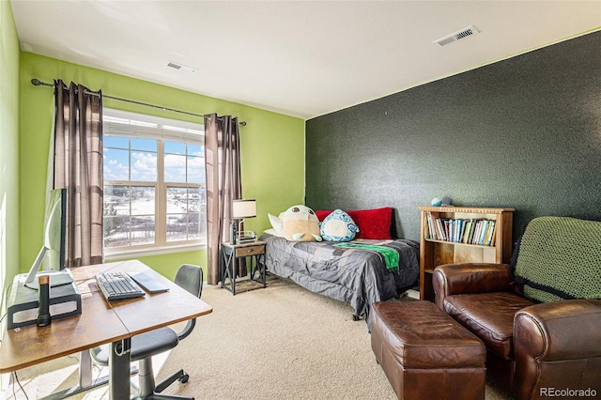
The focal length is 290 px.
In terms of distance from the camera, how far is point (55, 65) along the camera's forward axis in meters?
2.82

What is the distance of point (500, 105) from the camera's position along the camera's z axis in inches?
111

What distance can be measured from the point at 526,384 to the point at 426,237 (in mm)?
1729

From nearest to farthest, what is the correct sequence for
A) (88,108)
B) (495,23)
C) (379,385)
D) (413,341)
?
(413,341)
(379,385)
(495,23)
(88,108)

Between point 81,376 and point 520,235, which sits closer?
point 81,376

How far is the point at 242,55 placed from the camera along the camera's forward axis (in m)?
2.72

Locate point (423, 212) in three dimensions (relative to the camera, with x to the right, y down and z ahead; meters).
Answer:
(1.33, 0.14, 3.16)

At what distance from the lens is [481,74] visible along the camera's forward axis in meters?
2.95

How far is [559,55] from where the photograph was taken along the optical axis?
2498mm

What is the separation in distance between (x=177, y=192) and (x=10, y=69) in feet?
6.25

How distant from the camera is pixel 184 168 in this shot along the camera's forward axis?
376 centimetres

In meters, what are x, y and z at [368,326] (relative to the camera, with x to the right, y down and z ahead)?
(0.60, 1.11, 2.58)

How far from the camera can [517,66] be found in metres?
2.72

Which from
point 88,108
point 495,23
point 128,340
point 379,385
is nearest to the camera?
point 128,340

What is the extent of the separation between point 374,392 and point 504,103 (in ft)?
9.09

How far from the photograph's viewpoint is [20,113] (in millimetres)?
2615

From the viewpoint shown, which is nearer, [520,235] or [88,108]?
[520,235]

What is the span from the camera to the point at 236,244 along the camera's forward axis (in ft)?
11.9

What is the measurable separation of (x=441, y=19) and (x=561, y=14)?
2.78ft

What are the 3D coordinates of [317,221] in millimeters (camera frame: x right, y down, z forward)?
(228, 277, 3846)

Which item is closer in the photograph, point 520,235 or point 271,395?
point 271,395

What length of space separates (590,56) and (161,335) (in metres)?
3.68

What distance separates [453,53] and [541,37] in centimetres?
65
